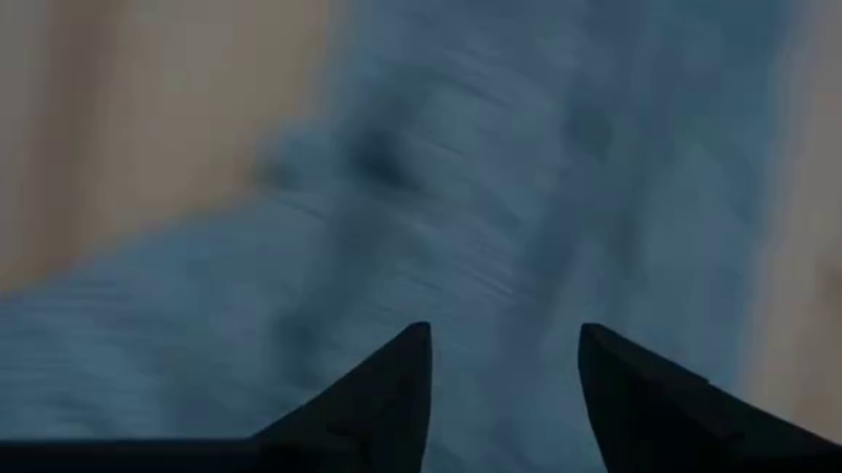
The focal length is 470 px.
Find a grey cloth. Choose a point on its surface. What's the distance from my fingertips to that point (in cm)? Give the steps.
Where the fingertips would meet: at (512, 348), depth: about 11.0 cm
Grey cloth: at (515, 195), depth: about 16.0 cm
Ahead = object depth - fingertip depth = 16.0 - 11.0 = 5.0 cm
Right of the fingertips: about 0.6 cm
Down from the fingertips: about -4.3 cm
Straight-line distance = sqrt(ahead^2 + right^2 + down^2) = sqrt(5.0^2 + 0.6^2 + (-4.3)^2) = 6.6 cm
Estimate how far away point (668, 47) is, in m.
0.159
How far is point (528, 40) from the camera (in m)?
0.154
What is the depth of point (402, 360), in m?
0.083
